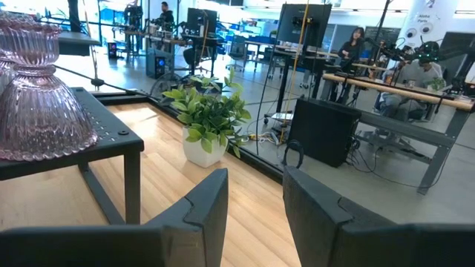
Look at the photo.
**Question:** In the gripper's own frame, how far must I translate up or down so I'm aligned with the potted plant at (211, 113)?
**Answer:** down by 5.5 cm

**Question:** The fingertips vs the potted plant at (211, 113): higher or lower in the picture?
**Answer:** lower

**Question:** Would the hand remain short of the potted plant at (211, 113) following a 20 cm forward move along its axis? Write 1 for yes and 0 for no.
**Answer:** 1

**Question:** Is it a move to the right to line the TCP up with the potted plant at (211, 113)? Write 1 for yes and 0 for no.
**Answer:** 0

